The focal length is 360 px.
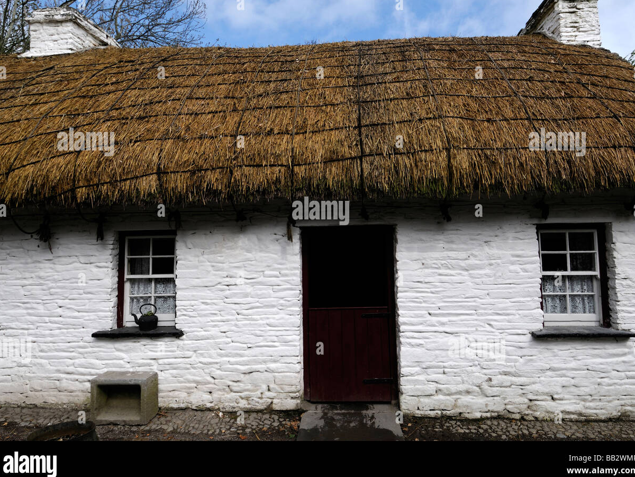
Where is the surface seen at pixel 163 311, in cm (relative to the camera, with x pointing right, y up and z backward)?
(-211, -101, -492)

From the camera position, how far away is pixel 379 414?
174 inches

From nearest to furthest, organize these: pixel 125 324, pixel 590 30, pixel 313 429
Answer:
pixel 313 429 < pixel 125 324 < pixel 590 30

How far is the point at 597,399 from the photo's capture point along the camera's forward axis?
4.31 metres

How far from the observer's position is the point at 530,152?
4.06m

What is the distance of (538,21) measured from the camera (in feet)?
23.9

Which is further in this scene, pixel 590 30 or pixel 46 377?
pixel 590 30

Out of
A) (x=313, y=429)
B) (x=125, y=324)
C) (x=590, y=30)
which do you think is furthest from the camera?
(x=590, y=30)

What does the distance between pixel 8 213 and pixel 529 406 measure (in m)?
7.15

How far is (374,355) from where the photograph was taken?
470 centimetres

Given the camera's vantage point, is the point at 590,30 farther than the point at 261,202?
Yes

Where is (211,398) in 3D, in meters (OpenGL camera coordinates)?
(-1.36, -2.05, -4.58)

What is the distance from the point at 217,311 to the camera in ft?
15.1

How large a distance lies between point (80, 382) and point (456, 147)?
5.58 meters

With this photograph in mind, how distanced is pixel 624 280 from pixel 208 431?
5.34 metres

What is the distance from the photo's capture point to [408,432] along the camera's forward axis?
13.4ft

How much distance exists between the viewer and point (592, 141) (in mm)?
4142

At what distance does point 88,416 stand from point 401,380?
3.99m

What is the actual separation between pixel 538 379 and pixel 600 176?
8.20ft

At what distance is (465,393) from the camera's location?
14.4 feet

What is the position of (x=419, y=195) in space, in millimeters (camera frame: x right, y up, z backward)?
(1193, 505, -4146)

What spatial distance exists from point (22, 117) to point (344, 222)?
4.85m

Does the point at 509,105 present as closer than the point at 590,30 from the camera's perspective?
Yes
